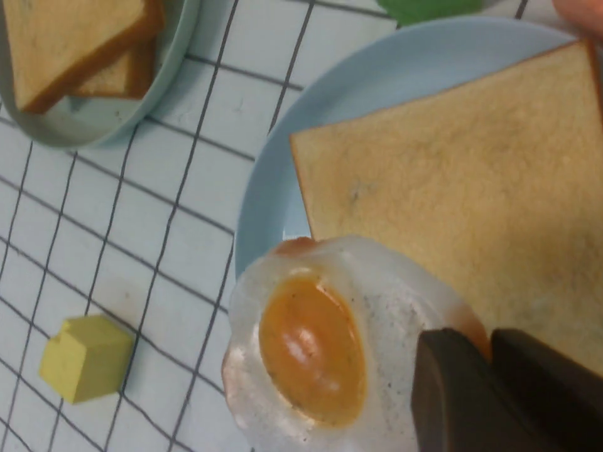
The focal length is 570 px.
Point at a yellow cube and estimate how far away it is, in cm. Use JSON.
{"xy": [88, 352], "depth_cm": 32.7}
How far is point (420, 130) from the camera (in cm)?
20.4
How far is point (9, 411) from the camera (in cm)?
42.4
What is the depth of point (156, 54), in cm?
34.5
